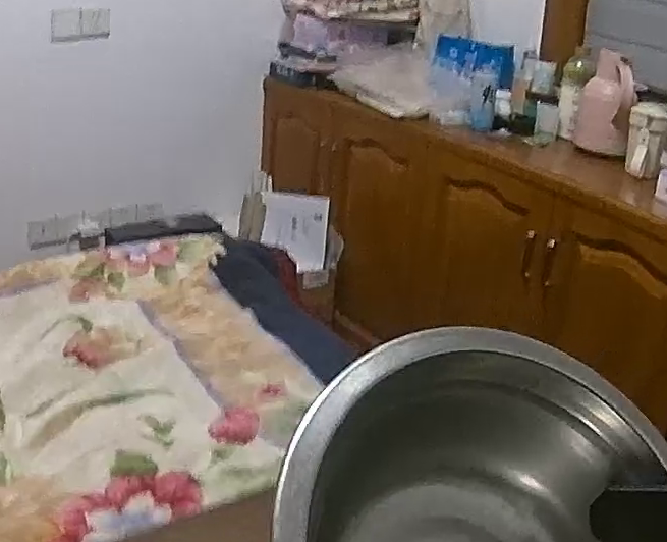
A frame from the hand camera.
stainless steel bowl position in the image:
(470, 486)
